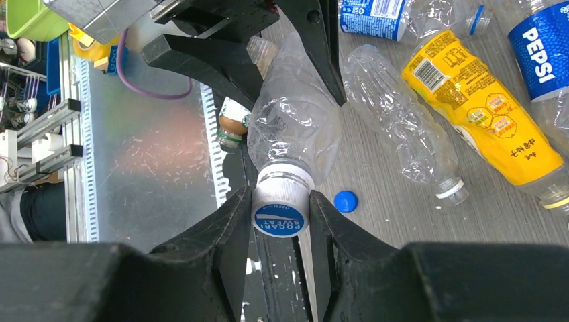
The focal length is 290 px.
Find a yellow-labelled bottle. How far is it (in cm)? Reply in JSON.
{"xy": [449, 76], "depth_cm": 28.8}
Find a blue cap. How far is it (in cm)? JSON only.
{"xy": [346, 198], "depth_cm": 38.4}
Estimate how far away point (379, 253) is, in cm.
7.4
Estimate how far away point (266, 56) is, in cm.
42.7
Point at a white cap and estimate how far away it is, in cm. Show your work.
Pixel: (285, 182)
Endpoints: (276, 237), (287, 164)
Size in pixels = √((287 - 276)² + (237 - 164)²) = 74 px
Actual size ≈ 3.6 cm
Distance from the camera = focal length · actual size / size in pixels = 290 · 3.6 / 74 = 14.1 cm
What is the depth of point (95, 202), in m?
0.644
